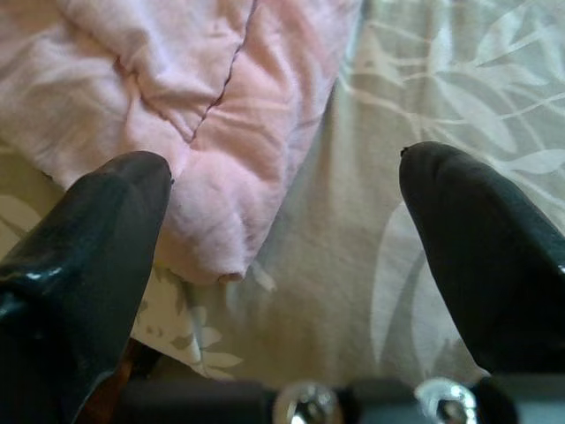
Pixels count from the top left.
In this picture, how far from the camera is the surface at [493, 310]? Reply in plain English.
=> The depth of the surface at [493, 310] is 0.065 m.
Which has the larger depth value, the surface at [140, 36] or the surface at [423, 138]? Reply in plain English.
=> Between the surface at [140, 36] and the surface at [423, 138], the more distant from the lens is the surface at [423, 138].
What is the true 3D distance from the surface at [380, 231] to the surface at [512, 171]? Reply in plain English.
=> Going straight from the surface at [380, 231] to the surface at [512, 171] covers 0.060 m.
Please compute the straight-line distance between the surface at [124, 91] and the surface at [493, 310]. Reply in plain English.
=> As the crow flies, the surface at [124, 91] to the surface at [493, 310] is 0.110 m.
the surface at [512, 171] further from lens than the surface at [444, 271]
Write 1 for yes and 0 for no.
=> 1
